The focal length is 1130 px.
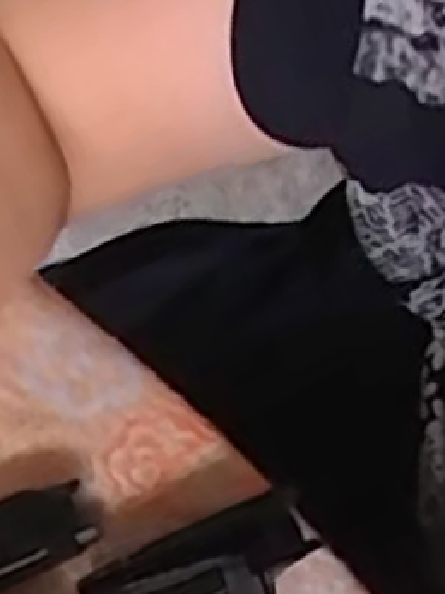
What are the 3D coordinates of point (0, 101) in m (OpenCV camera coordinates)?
(-0.065, -0.056, 0.334)

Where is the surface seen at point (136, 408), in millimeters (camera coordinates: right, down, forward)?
(-27, 35, 351)

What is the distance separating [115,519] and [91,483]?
0.014 meters

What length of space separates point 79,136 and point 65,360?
7.1 centimetres

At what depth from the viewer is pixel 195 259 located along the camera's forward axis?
21.38 inches

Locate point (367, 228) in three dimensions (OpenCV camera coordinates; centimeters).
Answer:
(4.2, -2.0, 33.3)

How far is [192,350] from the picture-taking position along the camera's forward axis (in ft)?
1.663

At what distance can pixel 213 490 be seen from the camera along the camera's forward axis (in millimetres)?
336

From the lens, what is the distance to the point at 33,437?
1.139 ft

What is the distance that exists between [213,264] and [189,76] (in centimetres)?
21.5

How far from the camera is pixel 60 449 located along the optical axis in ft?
1.132

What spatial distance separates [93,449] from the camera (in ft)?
1.130

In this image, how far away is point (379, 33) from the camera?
0.981 ft

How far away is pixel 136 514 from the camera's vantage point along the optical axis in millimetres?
334

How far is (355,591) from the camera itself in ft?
1.047

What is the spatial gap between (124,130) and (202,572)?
0.437 ft
